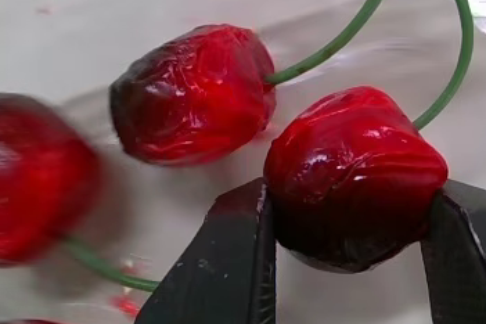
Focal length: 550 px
Panning a tight window horizontally from the red cherry located at (195,99) toward the green stem located at (79,251): is that a pan to the right or left?
left
Which way, left or right, should the green stem located at (79,251) be pushed, as seen from the camera, to bring it to the middle of the picture?
right
